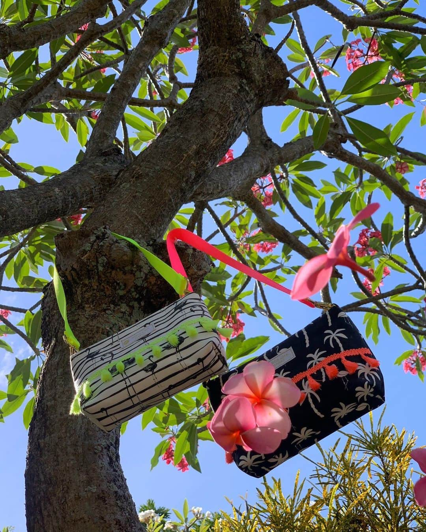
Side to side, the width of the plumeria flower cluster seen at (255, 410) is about 13 cm.
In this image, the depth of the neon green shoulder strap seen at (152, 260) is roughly 111 cm.
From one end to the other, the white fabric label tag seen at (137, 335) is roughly 5 cm.
